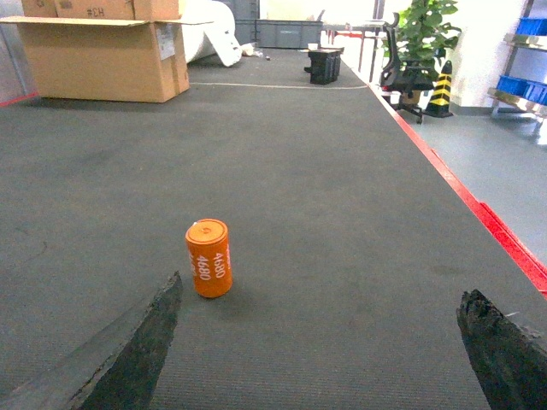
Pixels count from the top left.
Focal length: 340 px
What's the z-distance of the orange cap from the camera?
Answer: About 359mm.
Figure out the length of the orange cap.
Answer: About 92mm.
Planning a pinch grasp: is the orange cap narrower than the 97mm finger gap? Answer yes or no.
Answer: Yes.
